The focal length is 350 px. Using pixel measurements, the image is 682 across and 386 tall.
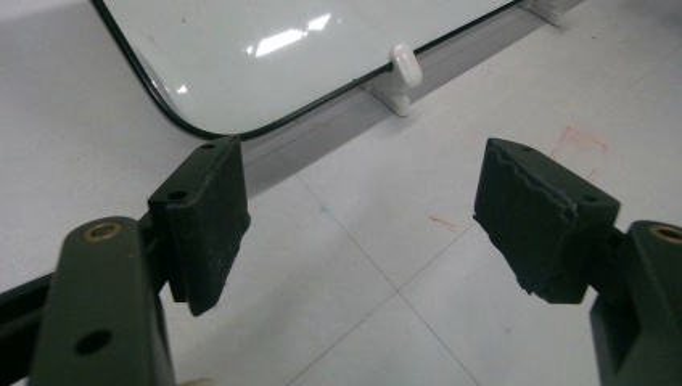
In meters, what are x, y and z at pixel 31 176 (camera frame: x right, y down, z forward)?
(-0.146, -0.008, 0.163)

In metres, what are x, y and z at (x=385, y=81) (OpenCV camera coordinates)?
(0.024, -0.062, 0.192)

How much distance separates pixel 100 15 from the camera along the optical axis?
12.0cm

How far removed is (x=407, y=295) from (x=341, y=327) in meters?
0.031

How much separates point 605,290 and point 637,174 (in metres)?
0.173

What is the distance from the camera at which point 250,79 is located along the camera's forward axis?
0.145m

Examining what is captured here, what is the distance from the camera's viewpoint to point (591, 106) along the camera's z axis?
0.224 metres

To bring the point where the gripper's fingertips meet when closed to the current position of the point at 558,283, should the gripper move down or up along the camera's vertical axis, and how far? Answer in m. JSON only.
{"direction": "down", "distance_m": 0.026}

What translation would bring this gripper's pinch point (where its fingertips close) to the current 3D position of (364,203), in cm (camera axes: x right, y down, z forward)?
(0.7, 1.0, 6.3)

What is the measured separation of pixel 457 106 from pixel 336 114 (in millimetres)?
75

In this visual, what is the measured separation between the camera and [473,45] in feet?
0.807

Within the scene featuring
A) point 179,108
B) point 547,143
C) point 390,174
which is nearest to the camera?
point 179,108

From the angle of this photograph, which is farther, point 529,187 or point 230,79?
point 230,79

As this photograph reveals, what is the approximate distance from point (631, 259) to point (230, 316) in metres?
0.127

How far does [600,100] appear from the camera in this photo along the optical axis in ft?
0.749

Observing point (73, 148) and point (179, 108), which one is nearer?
point (179, 108)

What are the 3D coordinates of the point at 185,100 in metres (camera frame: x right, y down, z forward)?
(-0.060, -0.036, 0.134)

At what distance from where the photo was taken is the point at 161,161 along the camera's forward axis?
0.173m

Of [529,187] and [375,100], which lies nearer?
[529,187]

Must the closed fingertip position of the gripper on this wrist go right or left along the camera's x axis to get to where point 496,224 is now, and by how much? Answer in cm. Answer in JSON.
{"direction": "right", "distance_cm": 3.9}

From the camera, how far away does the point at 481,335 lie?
142 millimetres

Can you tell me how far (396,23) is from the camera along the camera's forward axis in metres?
0.179

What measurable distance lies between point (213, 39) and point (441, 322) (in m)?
0.147

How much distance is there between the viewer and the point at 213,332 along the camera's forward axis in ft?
0.437

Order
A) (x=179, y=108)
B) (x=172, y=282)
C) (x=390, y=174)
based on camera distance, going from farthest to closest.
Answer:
(x=390, y=174) → (x=179, y=108) → (x=172, y=282)

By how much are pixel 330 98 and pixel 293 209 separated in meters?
0.055

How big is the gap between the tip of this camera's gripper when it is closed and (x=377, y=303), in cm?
6.4
